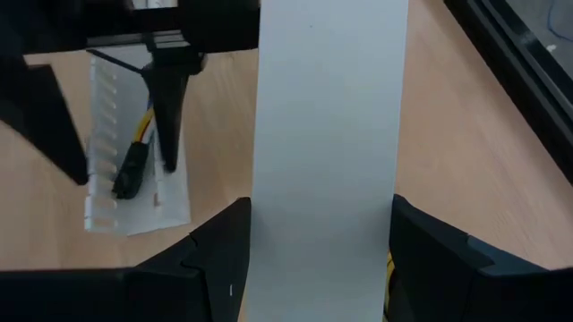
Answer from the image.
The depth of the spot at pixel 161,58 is 6.0 inches.
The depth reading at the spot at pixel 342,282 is 4.1 inches.
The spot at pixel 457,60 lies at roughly 10.7 inches from the camera.
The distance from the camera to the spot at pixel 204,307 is 2.5 inches.
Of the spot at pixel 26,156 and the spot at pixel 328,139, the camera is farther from the spot at pixel 26,156.
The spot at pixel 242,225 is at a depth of 3.4 inches.
